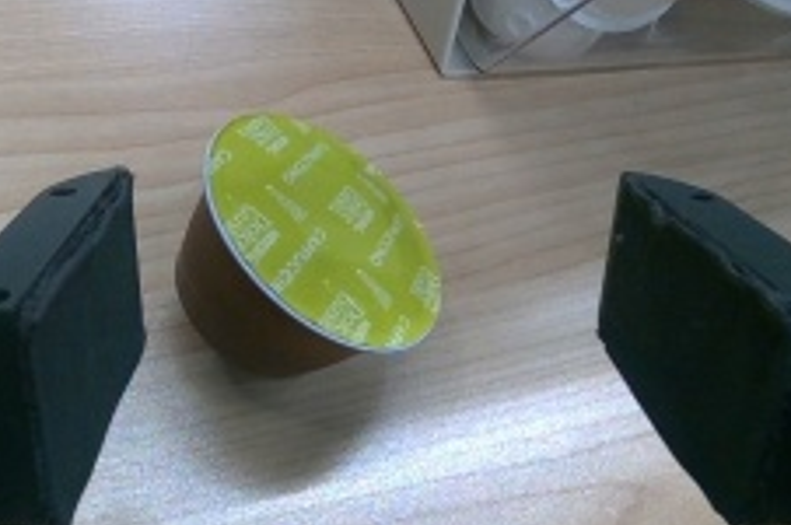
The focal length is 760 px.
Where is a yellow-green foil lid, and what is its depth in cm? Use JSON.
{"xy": [313, 215], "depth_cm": 13.9}
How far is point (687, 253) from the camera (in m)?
0.088
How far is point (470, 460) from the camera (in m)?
0.157
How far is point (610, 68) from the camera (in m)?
0.248
